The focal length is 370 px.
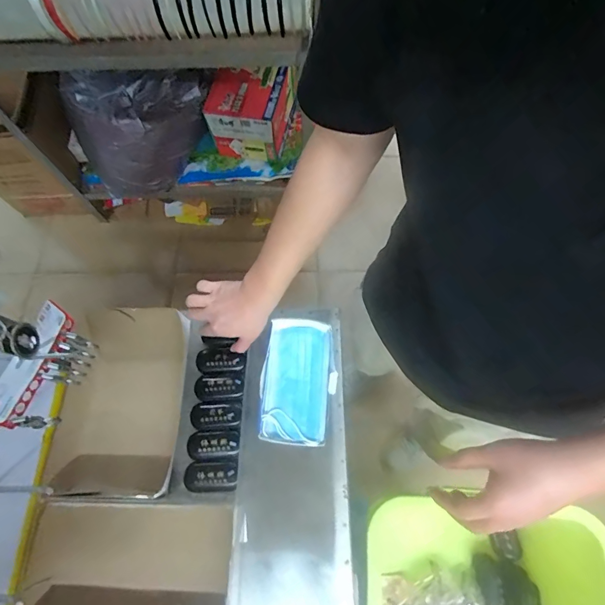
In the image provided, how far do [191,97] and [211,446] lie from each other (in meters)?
1.24

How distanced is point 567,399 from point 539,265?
0.16 meters

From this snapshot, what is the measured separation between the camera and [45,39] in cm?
92.9

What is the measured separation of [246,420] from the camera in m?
0.57

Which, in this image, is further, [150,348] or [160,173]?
[160,173]

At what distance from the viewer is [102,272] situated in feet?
5.76

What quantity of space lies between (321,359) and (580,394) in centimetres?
33.7

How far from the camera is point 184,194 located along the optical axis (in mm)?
1463

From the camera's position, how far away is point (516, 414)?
473 mm

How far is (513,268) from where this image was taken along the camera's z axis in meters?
0.46

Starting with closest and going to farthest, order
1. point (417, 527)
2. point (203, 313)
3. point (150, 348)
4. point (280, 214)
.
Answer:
point (280, 214), point (203, 313), point (150, 348), point (417, 527)

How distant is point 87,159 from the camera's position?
1489 millimetres

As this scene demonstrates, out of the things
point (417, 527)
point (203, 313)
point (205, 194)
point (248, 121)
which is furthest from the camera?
point (205, 194)

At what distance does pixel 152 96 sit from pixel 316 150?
1102mm

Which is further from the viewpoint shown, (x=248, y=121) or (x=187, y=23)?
(x=248, y=121)

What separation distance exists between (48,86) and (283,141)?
82.3cm

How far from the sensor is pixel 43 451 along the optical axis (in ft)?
1.73

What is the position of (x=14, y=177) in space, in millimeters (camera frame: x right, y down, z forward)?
(-1106, -483, 1407)

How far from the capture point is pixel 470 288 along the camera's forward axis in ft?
1.58

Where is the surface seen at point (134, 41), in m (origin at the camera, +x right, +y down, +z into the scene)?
(-0.437, -0.680, 0.953)

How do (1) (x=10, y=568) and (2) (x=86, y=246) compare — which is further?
(2) (x=86, y=246)

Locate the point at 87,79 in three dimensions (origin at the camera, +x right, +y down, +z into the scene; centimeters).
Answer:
(-73.0, -75.5, 124.0)

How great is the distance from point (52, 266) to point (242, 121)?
3.480ft
